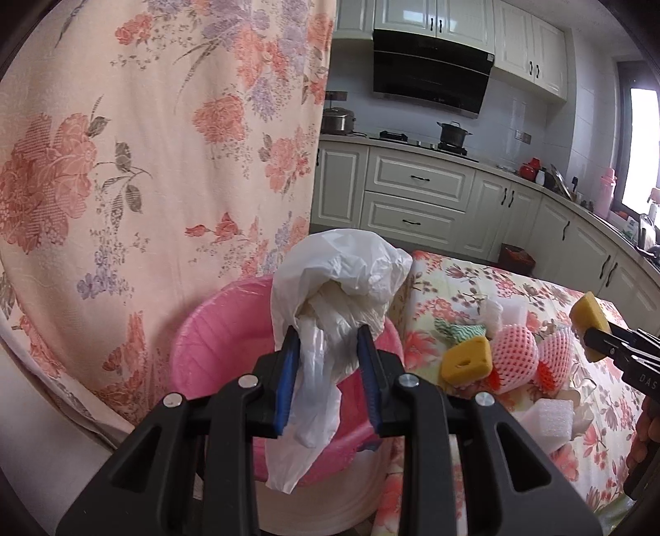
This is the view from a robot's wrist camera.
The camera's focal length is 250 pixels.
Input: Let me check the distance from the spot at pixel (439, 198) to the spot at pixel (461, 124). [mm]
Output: 809
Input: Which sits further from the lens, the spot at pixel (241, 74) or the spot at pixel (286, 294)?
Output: spot at pixel (241, 74)
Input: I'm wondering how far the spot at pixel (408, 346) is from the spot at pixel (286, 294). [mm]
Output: 283
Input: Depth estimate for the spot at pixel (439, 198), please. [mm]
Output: 1568
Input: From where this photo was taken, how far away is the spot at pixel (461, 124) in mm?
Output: 1642
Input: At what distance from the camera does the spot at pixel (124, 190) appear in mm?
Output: 175
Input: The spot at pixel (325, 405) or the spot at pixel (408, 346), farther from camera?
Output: spot at pixel (408, 346)
